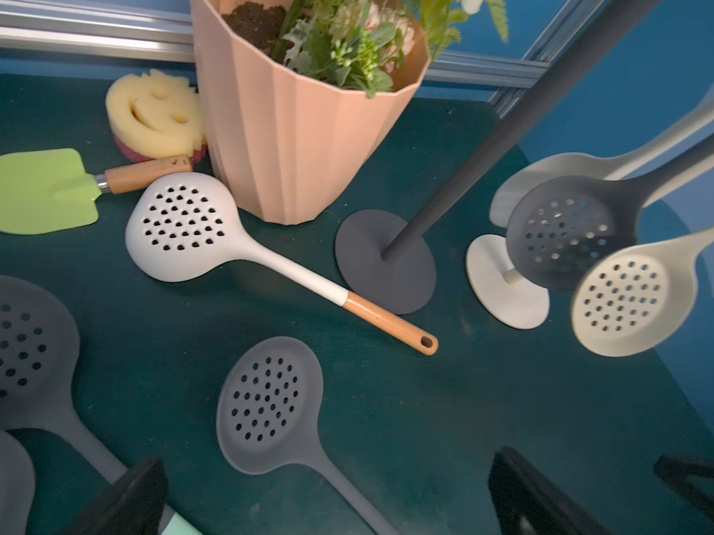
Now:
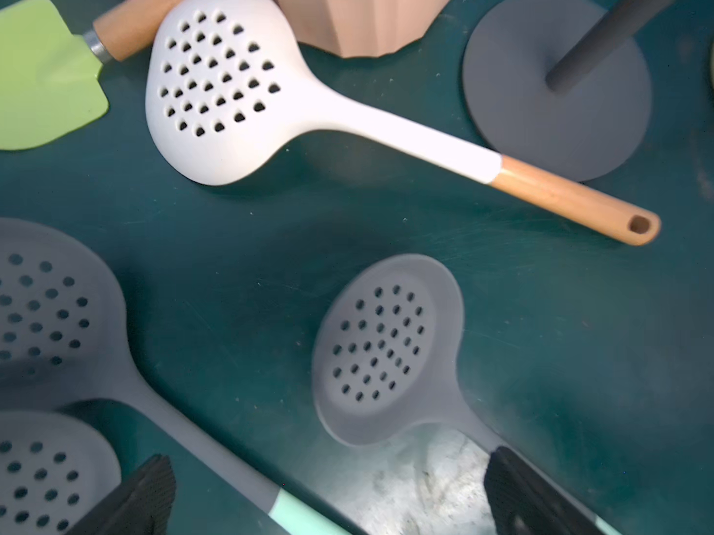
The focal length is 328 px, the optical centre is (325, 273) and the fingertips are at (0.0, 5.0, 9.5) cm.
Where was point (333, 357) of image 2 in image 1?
[233, 400]
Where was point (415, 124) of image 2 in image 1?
[301, 267]
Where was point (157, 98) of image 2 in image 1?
[140, 223]
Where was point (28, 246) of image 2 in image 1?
[20, 300]
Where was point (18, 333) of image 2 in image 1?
out of view
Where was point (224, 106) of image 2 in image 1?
[186, 237]
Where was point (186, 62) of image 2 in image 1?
[166, 208]
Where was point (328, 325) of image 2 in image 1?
[232, 376]
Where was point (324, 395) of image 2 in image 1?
[223, 430]
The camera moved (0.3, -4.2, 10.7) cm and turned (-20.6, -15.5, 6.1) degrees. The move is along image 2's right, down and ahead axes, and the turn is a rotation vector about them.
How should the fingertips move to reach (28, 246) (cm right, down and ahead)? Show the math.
In image 1: (20, 300)
Lens distortion: small
Corrected for the turn = (20, 300) rotated by (20.6, 15.5, -6.1) degrees = (149, 209)
Disparity in x = 149 − 28 = 121 px
Pixels from centre = 149 − 325 = -176 px
Depth = (focal length × move right − pixels from centre × move ahead) ÷ disparity = (328 × 0.3 − (-176) × 10.7) ÷ 121 = (98.4 − (-1883.2)) ÷ 121 = 1981.6 ÷ 121 = 16.4 cm
Right of the camera = (x − centre x) × depth ÷ focal length = (28 − 325) × 16.4 ÷ 328 = -14.8 cm
Down from the camera = (y − centre y) × depth ÷ focal length = (246 − 273) × 16.4 ÷ 328 = -1.3 cm
From the fingertips = (right, down, depth) − fingertips = (-14.8, -1.3, 16.4) − (0.0, 5.0, 9.5) = (-14.8, -6.3, 6.9) cm
Between the fingers? no
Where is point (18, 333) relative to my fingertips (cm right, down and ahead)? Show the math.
In image 1: out of view, so can't triangulate
Estimated depth ≈ 16.9 cm
Right of the camera ≈ -15.9 cm
Down from the camera ≈ 2.8 cm
From the fingertips = (right, down, depth) − fingertips = (-15.9, 2.8, 16.9) − (0.0, 5.0, 9.5) = (-15.9, -2.2, 7.4) cm
Between the fingers? no
